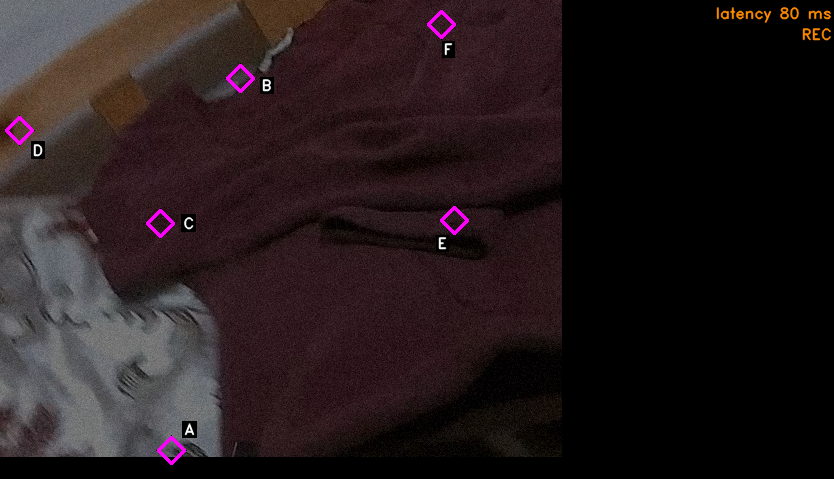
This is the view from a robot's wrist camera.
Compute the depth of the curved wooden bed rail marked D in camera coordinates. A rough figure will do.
0.50 meters.
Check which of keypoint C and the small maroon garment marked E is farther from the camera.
Keypoint C is the more distant one.
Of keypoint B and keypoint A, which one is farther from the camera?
Keypoint B is further.
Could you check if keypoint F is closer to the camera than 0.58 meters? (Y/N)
Y
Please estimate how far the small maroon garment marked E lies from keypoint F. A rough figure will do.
It comes to 0.21 meters.
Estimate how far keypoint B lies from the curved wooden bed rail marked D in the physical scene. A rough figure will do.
The distance is about 0.24 meters.
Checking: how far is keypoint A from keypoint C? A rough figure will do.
Just about 0.18 meters.
